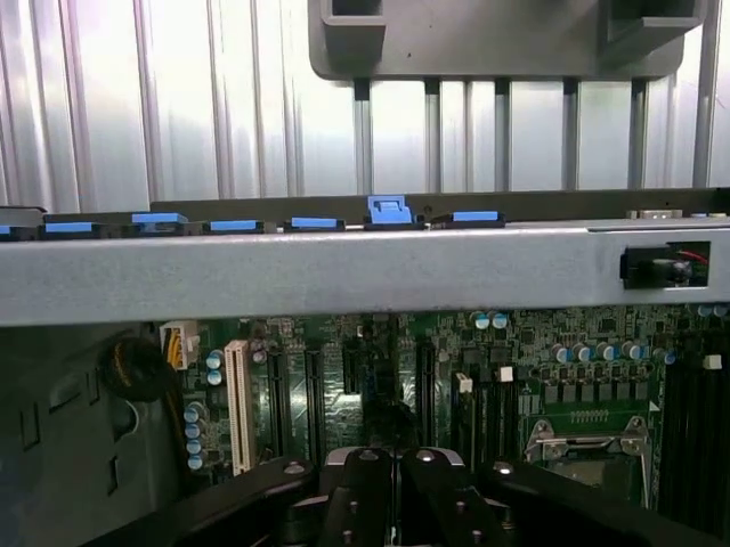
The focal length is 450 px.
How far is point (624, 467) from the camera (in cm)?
25.8
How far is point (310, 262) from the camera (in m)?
0.091
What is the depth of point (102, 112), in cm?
24.5
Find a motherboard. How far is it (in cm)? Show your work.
Location: (556, 390)
Edge pixels: (185, 406), (664, 406)
Size in the image = 664 - 185 = 479 px
Real size ≈ 27.2 cm
Depth = focal length * real size / size in the image = 450 * 27.2 / 479 = 25.6 cm
